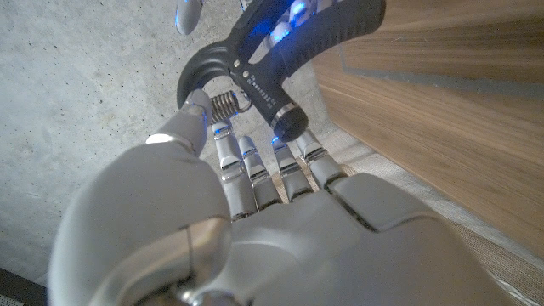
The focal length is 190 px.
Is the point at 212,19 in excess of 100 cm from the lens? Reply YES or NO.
NO
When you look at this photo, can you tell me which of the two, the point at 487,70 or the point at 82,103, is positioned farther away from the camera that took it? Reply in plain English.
For the point at 487,70 versus the point at 82,103, the deeper object is the point at 82,103.
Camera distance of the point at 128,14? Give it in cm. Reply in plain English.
From the lens, the point at 128,14 is about 57.8 cm away.
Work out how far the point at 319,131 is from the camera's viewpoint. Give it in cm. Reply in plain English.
From the lens, the point at 319,131 is about 86.9 cm away.
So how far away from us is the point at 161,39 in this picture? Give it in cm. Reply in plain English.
The point at 161,39 sits 62.0 cm from the camera.
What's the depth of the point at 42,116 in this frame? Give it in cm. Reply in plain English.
The distance from the camera to the point at 42,116 comes out to 63.1 cm.
